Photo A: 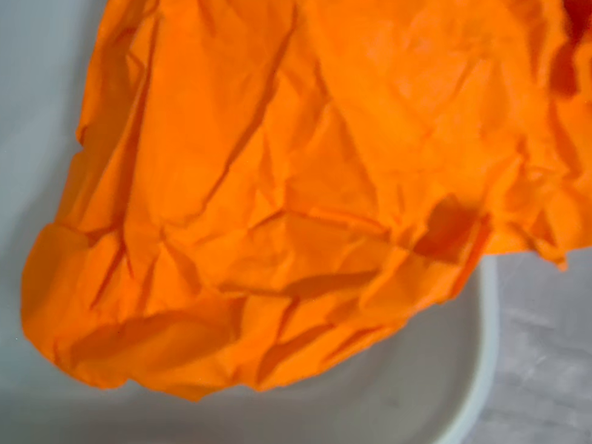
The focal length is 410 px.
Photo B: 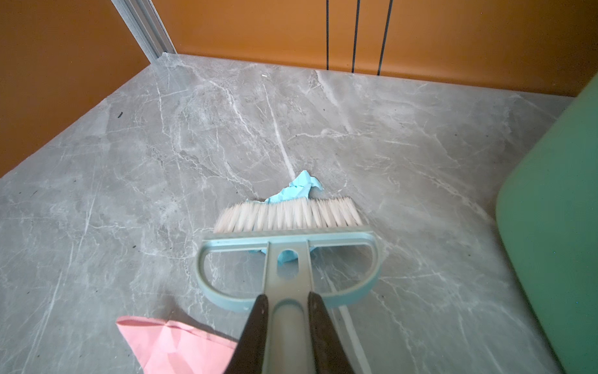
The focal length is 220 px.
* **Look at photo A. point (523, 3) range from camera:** 4in
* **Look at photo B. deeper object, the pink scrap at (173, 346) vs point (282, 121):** point (282, 121)
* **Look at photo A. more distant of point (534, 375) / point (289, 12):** point (534, 375)
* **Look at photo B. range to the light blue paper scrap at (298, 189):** 7in
